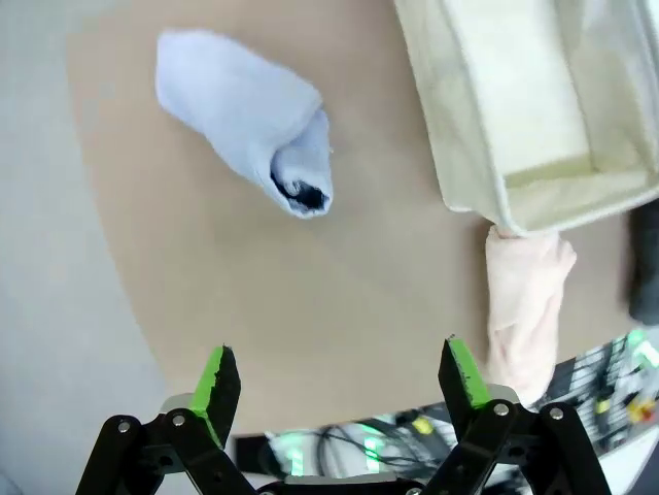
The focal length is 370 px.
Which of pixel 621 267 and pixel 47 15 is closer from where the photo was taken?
pixel 621 267

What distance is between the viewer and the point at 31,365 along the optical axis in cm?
141.4

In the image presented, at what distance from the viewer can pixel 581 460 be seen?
0.068 m

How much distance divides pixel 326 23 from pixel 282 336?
13.90 inches

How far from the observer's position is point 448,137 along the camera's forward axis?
0.320 meters

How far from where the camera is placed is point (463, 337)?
0.446m

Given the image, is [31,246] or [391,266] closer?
[391,266]

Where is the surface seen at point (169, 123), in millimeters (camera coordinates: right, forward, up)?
(-167, 353, 136)

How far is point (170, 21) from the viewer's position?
31.8cm

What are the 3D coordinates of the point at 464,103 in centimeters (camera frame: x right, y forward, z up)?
(10.3, 25.3, 11.1)

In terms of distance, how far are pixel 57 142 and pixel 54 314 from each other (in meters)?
0.746

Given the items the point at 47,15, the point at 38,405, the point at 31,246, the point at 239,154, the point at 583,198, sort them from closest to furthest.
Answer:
the point at 239,154
the point at 583,198
the point at 47,15
the point at 31,246
the point at 38,405

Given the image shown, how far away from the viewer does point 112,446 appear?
0.082 m

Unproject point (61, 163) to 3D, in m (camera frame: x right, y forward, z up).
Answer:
(-1.005, 1.124, 0.333)

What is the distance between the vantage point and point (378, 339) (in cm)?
44.2

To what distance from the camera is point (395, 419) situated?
65.3 cm

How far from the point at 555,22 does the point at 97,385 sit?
77.43 inches

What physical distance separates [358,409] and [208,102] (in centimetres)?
41.8

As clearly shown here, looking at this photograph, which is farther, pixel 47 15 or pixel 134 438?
pixel 47 15

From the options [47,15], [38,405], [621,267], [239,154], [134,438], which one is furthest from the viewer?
[38,405]

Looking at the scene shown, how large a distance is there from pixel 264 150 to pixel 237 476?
16.0 centimetres

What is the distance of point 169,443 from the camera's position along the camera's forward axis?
90mm

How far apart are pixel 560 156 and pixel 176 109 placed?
42.2 cm
